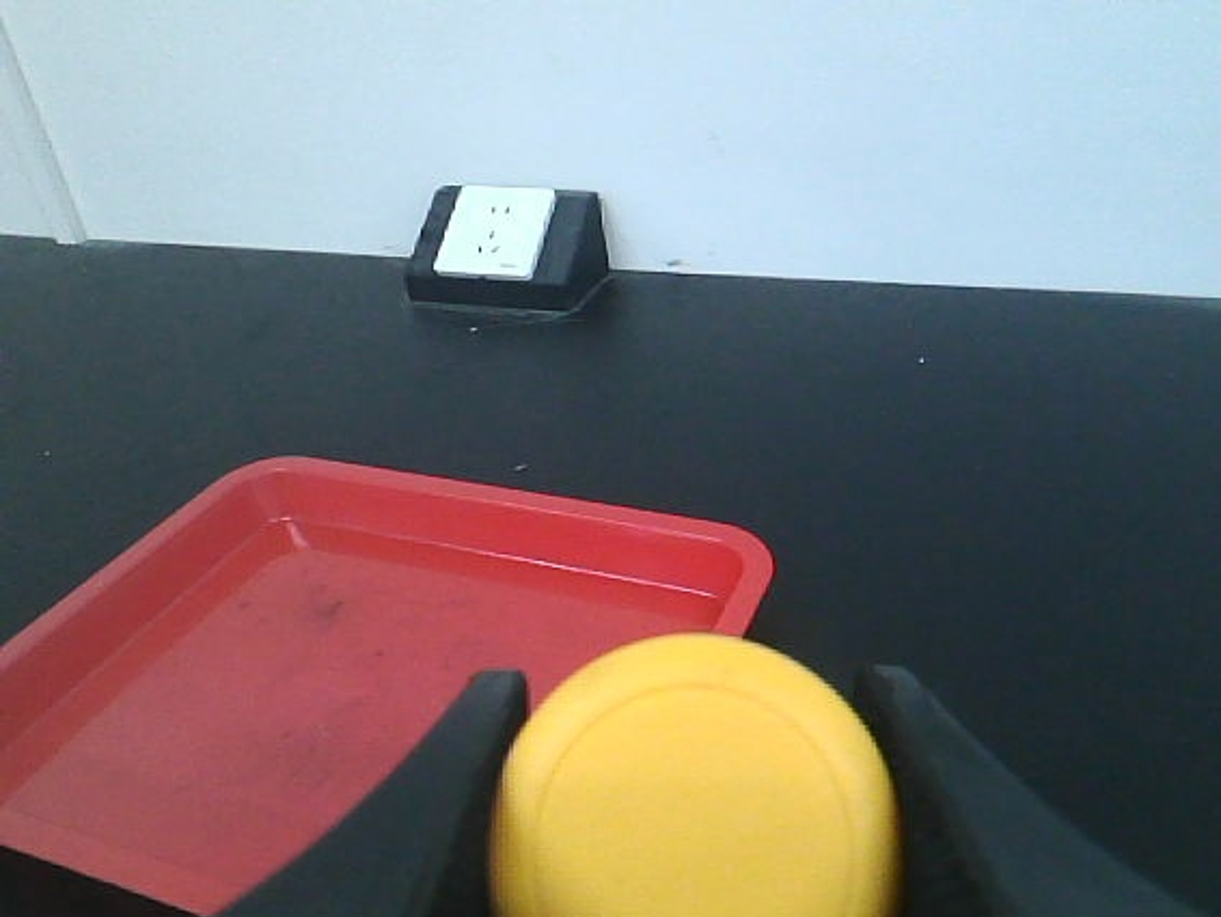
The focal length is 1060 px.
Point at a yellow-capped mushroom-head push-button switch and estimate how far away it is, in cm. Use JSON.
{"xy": [697, 857], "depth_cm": 8.5}
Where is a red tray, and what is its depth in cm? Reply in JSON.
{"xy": [238, 678], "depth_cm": 51.4}
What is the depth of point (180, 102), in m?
0.963
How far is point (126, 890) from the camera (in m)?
0.384
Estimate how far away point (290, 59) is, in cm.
90.3
